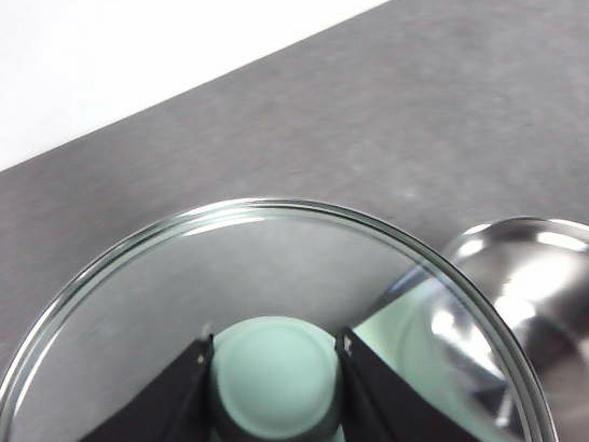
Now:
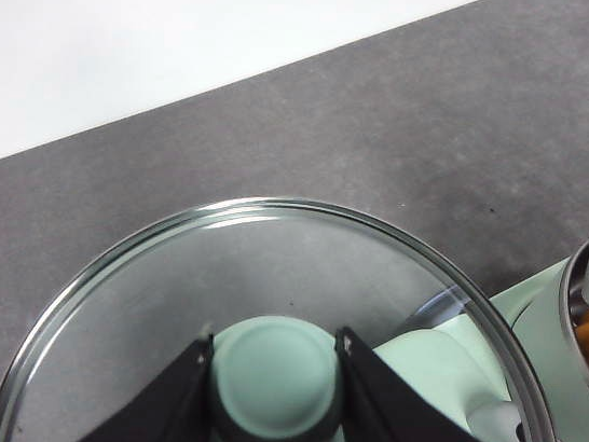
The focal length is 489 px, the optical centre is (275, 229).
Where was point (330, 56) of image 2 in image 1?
[223, 81]
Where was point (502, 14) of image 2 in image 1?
[387, 23]
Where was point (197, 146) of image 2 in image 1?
[90, 187]
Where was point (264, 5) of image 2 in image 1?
[143, 39]
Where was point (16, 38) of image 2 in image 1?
out of view
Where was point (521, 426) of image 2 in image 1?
moved
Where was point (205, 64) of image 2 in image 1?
[90, 102]
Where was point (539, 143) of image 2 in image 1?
[430, 146]
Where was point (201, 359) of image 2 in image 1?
on the gripper
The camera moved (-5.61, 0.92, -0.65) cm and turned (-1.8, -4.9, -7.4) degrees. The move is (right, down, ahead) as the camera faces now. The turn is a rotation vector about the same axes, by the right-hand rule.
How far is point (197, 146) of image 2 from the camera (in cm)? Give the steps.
Match in image 1: (90, 187)
Lens distortion: small
Without the rotation = (90, 187) rotated by (1.8, 4.9, 7.4) degrees = (143, 153)
Parallax in x = 143 − 197 = -54 px
Pixels from centre = 143 − 275 = -132 px
Depth = (focal length × move right − pixels from centre × move ahead) / parallax = (489 × (-5.61) − (-132) × (-0.65)) / (-54) = (-2743.29 − 85.8) / (-54) = -2829.09 / (-54) = 52.4 cm
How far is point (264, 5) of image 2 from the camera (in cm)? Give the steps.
Match in image 1: (143, 39)
Lens distortion: small
Without the rotation = (143, 39) rotated by (1.8, 4.9, 7.4) degrees = (212, 12)
Parallax in x = 212 − 264 = -52 px
Pixels from centre = 212 − 275 = -63 px
Depth = (focal length × move right − pixels from centre × move ahead) / parallax = (489 × (-5.61) − (-63) × (-0.65)) / (-52) = (-2743.29 − 40.95) / (-52) = -2784.24 / (-52) = 53.5 cm
